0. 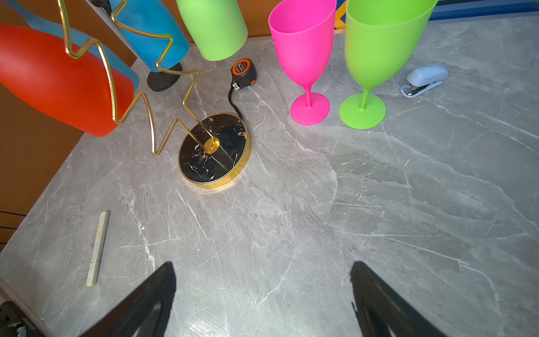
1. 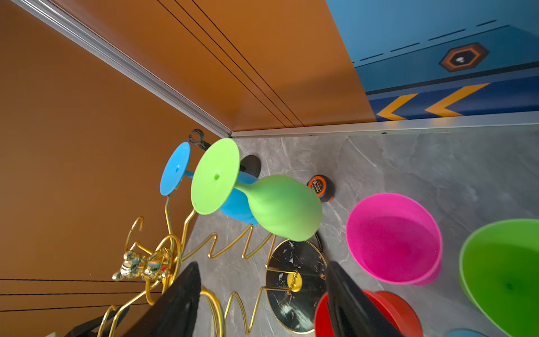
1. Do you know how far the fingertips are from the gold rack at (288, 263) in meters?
0.350 metres
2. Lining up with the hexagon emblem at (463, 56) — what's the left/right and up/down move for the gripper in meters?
right: 0.276 metres; up: 0.095 metres
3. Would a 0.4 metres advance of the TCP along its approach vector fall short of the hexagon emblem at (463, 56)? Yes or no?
no
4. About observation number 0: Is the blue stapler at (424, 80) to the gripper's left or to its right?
right
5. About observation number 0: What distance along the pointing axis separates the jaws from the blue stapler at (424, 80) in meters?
0.258 metres
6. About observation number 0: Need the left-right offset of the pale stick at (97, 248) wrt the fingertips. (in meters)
left: 0.331 metres
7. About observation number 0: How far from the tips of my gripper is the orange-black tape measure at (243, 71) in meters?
0.413 metres
